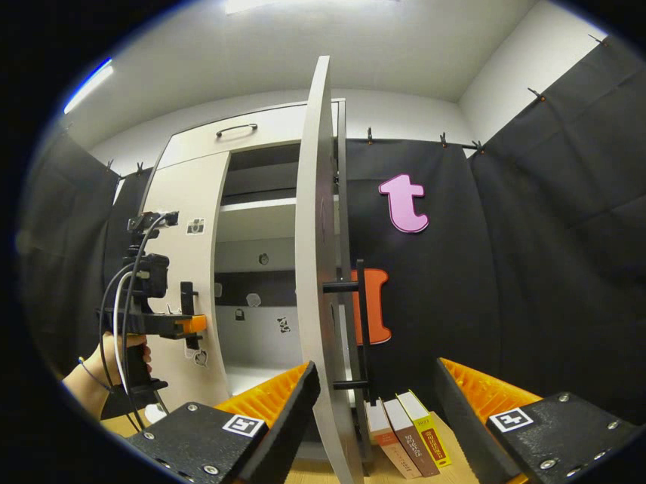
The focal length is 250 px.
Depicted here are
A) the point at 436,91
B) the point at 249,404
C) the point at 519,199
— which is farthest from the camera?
the point at 436,91

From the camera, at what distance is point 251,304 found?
708mm

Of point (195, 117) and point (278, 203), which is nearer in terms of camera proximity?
point (278, 203)

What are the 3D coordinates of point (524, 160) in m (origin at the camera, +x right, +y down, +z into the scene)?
(0.728, -0.374, 0.623)

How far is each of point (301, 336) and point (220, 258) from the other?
2.246ft

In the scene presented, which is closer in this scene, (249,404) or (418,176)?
(249,404)

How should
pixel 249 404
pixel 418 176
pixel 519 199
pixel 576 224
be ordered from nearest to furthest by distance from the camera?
pixel 249 404 → pixel 576 224 → pixel 519 199 → pixel 418 176

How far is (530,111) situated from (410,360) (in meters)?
1.184

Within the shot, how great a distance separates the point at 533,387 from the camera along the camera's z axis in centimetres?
41.9

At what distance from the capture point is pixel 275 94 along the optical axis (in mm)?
1772

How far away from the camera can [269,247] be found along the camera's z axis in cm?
75.0

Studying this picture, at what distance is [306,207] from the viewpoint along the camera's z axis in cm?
17.7

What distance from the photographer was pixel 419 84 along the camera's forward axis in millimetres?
1602

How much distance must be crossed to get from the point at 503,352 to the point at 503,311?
188 millimetres

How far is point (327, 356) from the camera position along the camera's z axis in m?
0.161

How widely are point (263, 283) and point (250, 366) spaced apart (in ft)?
0.969

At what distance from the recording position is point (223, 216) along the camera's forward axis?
0.530m

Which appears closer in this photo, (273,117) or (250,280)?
(273,117)

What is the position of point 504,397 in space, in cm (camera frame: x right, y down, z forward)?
(7.8, 8.2, 6.4)

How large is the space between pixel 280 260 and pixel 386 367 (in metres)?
0.542

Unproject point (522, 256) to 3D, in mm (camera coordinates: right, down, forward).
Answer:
(692, 51, 633)

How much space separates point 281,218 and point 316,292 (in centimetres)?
42.2

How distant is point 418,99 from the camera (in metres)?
1.671
